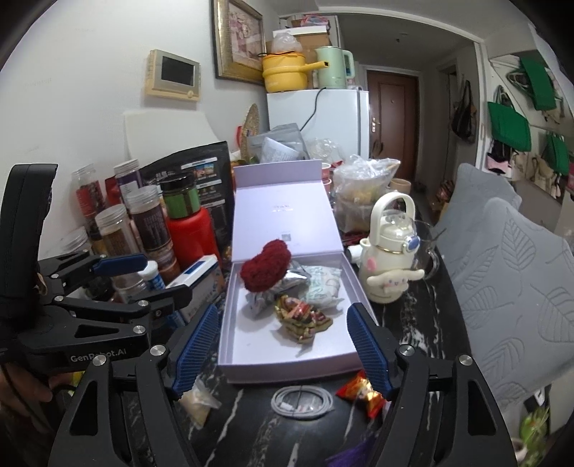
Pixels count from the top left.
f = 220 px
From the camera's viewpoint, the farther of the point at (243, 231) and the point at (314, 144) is the point at (314, 144).
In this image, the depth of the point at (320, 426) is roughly 8 inches.
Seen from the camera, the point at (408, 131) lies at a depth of 117 inches.
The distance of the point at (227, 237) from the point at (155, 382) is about 20 inches.
